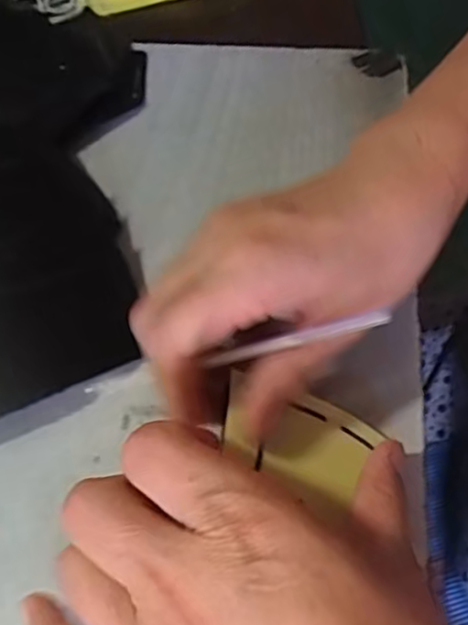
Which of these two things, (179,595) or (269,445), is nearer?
(179,595)

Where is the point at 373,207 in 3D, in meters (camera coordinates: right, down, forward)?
(0.051, -0.039, 0.233)

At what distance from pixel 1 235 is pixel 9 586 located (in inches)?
6.10

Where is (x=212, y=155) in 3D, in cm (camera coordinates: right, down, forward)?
(-1.2, -9.0, 37.1)

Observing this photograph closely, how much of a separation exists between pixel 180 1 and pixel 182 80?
12.0 centimetres

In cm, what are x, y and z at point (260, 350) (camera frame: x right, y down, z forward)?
(1.0, 1.4, 24.0)

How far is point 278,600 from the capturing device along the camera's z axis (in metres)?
0.17

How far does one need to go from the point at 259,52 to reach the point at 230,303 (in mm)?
273

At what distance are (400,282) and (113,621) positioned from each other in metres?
0.15

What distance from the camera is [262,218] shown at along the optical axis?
9.01 inches

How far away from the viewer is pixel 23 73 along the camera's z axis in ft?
1.35

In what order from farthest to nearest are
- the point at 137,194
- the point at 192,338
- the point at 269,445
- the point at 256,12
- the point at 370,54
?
the point at 256,12 → the point at 370,54 → the point at 137,194 → the point at 269,445 → the point at 192,338

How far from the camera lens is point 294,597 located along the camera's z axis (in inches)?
6.61

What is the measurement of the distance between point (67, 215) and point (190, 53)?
166 mm

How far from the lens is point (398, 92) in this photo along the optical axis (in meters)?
0.39

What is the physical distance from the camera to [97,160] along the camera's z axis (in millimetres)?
379

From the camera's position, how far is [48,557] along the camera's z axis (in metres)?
0.25

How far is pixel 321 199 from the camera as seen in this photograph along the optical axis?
234mm

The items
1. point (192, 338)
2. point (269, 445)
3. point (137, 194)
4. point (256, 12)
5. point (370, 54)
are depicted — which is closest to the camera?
point (192, 338)

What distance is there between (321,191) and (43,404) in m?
0.15

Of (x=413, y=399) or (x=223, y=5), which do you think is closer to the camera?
(x=413, y=399)

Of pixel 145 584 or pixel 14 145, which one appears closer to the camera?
pixel 145 584

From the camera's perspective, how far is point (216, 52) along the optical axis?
43.4cm
